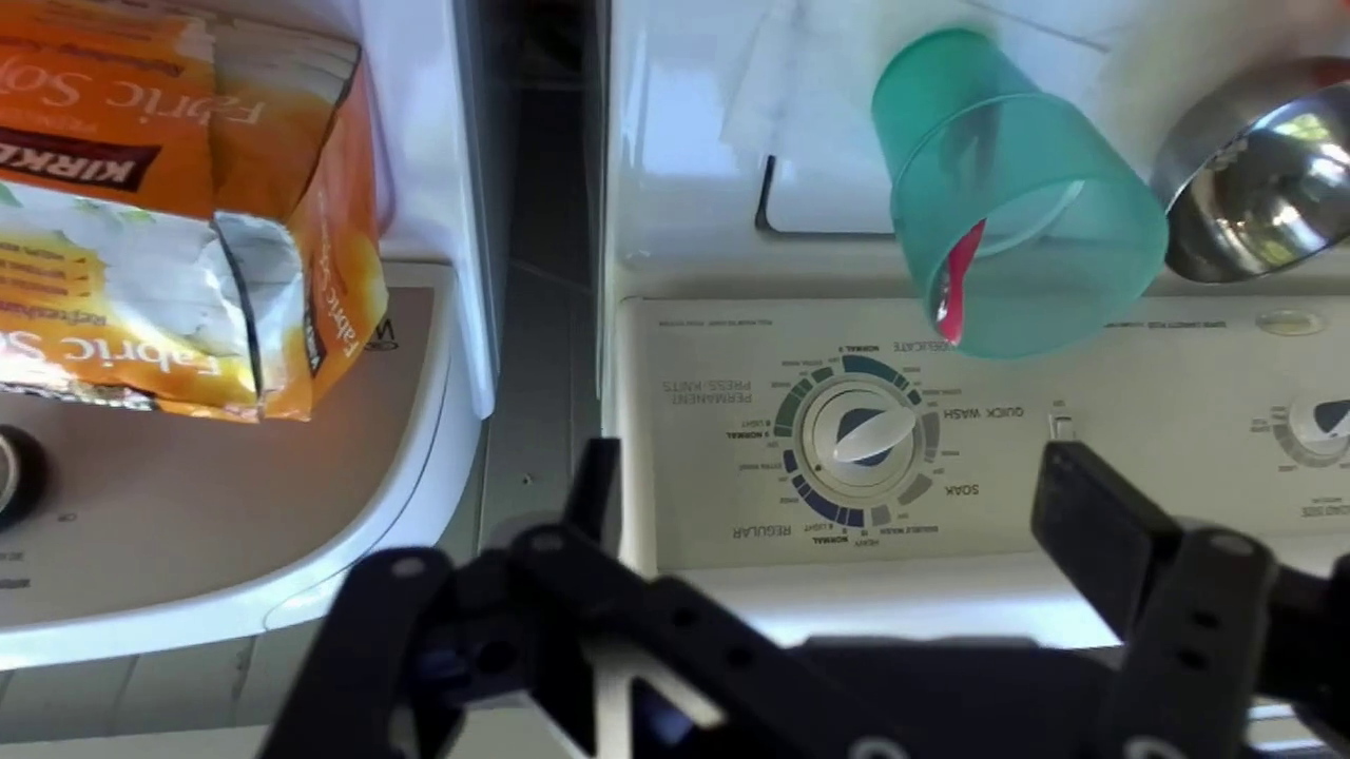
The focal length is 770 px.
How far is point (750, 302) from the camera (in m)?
0.440
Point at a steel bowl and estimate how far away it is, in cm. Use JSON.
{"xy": [1253, 156], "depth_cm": 39.5}
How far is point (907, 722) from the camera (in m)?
0.081
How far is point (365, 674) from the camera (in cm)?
8.7
